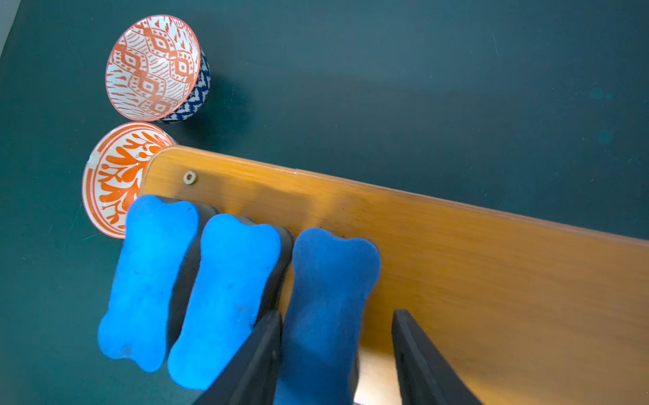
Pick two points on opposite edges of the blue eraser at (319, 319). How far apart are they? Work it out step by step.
Physical span: about 2.8 cm
Edges: (286, 315), (360, 324)
Span in pixels = sqrt((360 - 286)^2 + (324 - 315)^2) = 75 px
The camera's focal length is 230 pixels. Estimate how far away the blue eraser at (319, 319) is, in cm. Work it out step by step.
Distance from the camera = focal length * physical span / span in pixels = 230 * 2.8 / 75 = 8.6 cm
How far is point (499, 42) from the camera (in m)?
0.26
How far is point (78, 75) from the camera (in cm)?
34.5
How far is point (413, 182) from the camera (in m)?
0.26
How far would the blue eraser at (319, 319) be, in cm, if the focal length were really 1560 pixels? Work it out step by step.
Distance from the camera = focal length * physical span / span in pixels = 1560 * 2.8 / 75 = 58.2 cm
